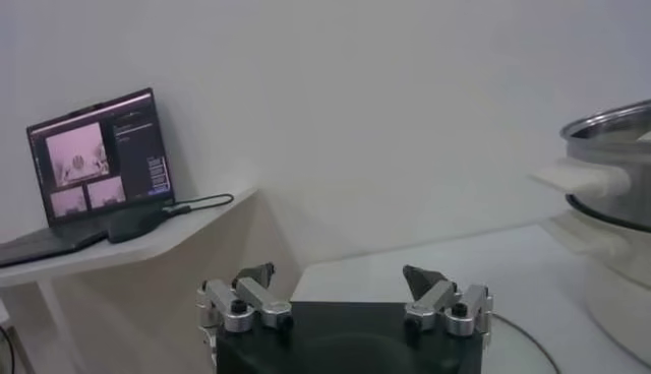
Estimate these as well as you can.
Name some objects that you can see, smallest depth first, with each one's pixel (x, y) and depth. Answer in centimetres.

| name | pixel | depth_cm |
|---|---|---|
| white steamer pot | [617, 283] | 31.6 |
| white wall shelf | [169, 235] | 45.8 |
| black computer mouse | [124, 226] | 47.9 |
| black laptop | [98, 161] | 75.7 |

